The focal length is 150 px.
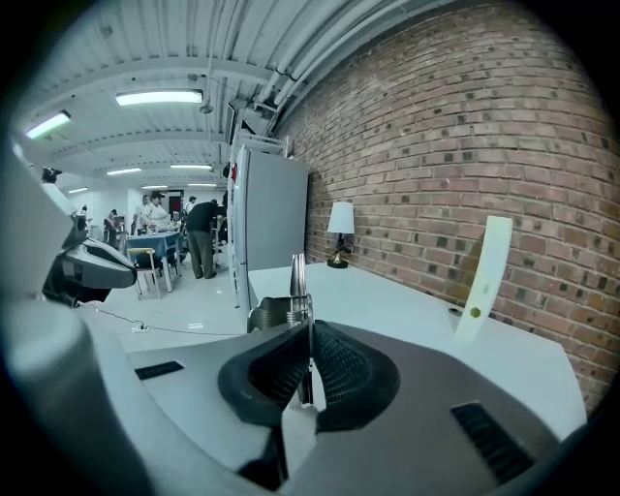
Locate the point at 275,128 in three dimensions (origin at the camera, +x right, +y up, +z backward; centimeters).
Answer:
(-64.2, 212.3, -215.6)

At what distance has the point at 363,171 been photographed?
79.6 cm

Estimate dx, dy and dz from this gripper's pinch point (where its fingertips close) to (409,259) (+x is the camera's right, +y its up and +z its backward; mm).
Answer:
(461, -3, -500)

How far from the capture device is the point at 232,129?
2143 mm

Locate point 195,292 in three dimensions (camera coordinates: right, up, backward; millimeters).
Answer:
(-1675, -648, -1735)

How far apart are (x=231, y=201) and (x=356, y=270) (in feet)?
4.41

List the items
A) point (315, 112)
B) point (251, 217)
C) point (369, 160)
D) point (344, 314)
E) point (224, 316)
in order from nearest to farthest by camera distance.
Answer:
point (344, 314) → point (369, 160) → point (251, 217) → point (315, 112) → point (224, 316)

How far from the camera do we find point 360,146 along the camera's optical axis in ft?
2.60

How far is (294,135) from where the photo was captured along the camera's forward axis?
1570mm

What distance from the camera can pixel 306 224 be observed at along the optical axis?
1377 mm

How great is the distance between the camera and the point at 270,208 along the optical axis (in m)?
1.07

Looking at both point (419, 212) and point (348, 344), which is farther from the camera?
point (419, 212)

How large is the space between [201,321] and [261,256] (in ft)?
3.41

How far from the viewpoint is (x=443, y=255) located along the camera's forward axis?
0.48 m

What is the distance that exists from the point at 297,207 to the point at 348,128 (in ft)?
2.37

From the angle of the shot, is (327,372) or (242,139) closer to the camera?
(327,372)

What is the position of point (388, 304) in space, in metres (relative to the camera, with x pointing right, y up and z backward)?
(0.285, -0.213, -0.484)

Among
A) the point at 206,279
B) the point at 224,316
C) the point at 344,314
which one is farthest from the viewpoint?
the point at 206,279

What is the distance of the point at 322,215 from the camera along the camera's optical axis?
1.16 metres

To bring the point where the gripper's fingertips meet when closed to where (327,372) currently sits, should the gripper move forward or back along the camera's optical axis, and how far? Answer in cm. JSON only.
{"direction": "back", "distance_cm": 2.1}

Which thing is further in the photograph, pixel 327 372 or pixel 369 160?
pixel 369 160

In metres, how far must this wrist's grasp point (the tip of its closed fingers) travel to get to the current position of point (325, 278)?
0.63

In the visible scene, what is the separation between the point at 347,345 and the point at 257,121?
2.93 m

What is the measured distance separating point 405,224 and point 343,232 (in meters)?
0.33

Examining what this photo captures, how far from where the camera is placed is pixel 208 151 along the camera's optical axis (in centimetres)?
342.8

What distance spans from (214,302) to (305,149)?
2061mm

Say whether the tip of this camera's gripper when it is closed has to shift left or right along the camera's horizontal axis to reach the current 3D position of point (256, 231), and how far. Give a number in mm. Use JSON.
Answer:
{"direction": "left", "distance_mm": 403}
